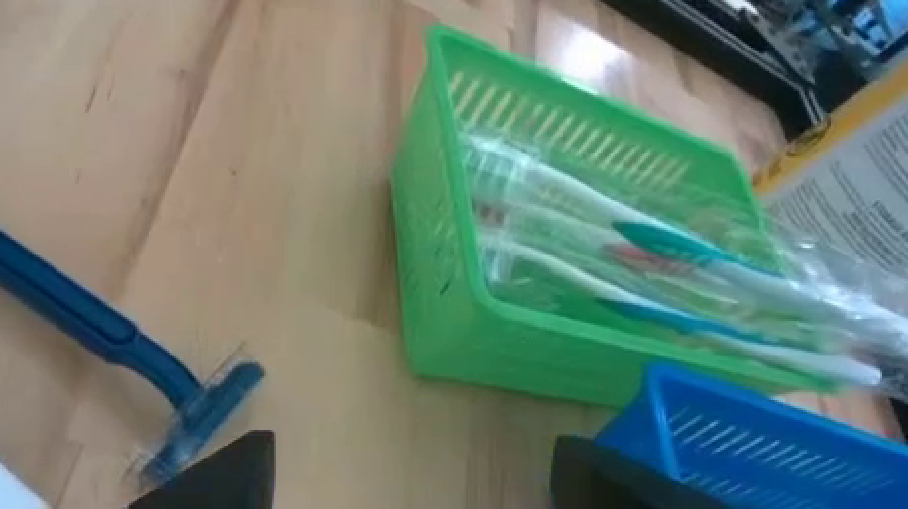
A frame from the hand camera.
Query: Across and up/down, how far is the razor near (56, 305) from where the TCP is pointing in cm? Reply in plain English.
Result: You'd go 8.4 cm left and 1.1 cm up.
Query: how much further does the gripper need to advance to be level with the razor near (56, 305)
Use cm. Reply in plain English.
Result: 4.9 cm forward.
